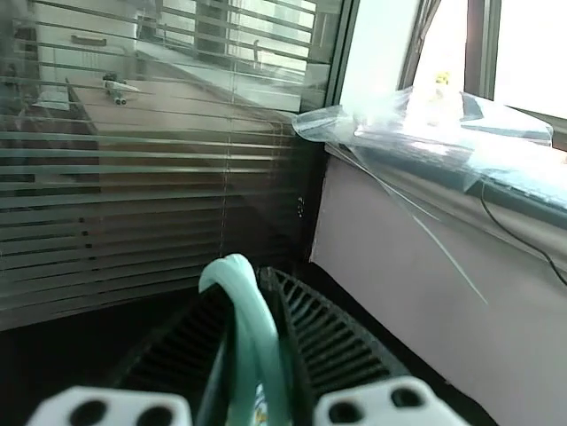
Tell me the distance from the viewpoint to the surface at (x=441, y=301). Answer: about 57.9 cm
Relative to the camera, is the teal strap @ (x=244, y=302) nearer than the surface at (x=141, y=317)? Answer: yes
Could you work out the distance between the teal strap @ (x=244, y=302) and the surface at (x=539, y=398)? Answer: about 52.9 cm
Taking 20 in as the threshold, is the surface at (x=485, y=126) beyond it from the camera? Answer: yes
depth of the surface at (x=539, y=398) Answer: about 47.9 cm
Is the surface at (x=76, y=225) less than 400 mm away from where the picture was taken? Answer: no
